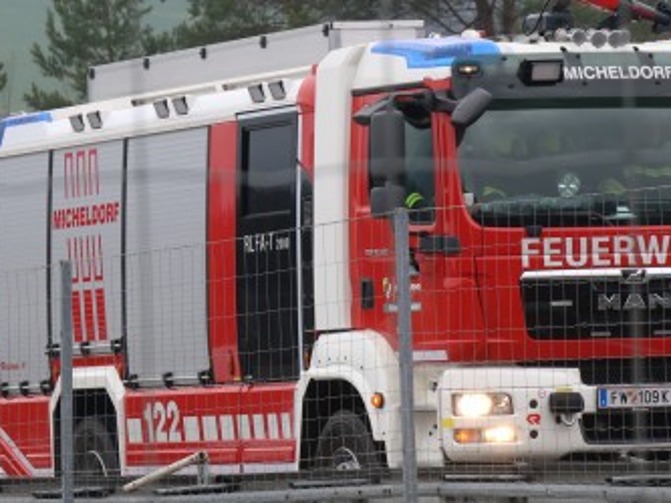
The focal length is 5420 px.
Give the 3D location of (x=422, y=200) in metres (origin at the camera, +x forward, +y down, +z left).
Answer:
(24.49, -0.23, -0.39)

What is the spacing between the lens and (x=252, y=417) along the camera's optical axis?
86.4ft

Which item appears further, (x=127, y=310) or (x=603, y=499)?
(x=127, y=310)

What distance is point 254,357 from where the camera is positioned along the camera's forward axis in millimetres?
25761

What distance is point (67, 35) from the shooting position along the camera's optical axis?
102 ft

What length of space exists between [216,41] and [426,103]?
4682 millimetres

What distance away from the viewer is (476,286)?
23274 millimetres

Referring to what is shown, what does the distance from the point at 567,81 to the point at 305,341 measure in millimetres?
1713

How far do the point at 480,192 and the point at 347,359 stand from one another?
101 centimetres

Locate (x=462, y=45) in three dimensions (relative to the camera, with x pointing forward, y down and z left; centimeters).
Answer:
(2503, -95, -59)

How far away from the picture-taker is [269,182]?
27250 millimetres

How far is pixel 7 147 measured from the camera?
31827 mm

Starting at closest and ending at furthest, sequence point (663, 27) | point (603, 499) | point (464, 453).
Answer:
point (603, 499), point (464, 453), point (663, 27)

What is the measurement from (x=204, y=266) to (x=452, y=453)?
3.93m

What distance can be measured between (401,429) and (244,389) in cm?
730

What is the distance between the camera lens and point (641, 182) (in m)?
24.8

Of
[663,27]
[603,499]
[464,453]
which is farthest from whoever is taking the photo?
[663,27]

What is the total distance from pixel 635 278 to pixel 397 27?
4580mm

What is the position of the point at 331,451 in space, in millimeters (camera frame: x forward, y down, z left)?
(24217, 896, 18)

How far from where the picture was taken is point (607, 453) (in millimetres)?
22636

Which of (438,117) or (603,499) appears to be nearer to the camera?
(603,499)

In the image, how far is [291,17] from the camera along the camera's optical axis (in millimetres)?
27864
